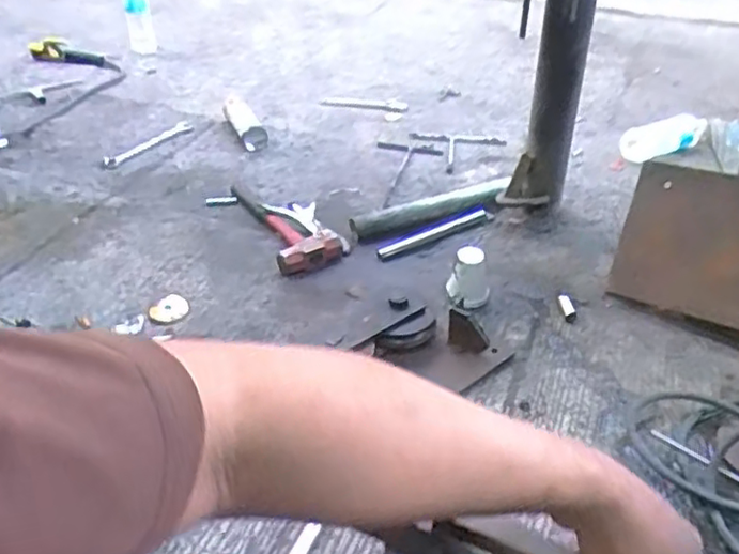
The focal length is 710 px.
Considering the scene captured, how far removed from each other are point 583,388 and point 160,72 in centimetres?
175.5

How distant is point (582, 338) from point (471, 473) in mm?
926

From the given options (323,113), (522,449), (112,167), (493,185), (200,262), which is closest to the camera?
(522,449)

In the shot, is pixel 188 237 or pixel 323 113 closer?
pixel 188 237

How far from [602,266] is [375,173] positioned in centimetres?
60.1

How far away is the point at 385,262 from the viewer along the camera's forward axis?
144.0cm

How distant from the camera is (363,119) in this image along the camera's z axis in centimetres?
194.6

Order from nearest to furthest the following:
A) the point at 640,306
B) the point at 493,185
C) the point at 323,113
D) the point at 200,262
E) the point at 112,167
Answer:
the point at 640,306 < the point at 200,262 < the point at 493,185 < the point at 112,167 < the point at 323,113

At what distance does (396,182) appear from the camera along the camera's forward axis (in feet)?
5.421

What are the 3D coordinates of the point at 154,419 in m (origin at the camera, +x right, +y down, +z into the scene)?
(-0.081, 0.054, 0.270)

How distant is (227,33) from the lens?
8.885 ft

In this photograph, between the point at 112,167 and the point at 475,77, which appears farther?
the point at 475,77

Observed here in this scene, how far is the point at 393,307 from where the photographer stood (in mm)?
1175

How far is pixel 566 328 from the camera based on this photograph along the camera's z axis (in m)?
1.240

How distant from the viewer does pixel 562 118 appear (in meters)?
1.375

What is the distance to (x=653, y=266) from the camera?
50.19 inches

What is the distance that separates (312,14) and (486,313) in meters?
1.635

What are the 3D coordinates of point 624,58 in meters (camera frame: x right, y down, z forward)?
(0.820, -0.705, 2.271)

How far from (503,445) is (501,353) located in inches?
33.37

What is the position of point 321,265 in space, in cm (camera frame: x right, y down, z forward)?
(-9.5, -2.2, 141.3)

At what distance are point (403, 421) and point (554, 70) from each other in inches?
43.95

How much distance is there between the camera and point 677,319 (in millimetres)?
1241

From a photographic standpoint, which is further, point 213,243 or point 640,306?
point 213,243
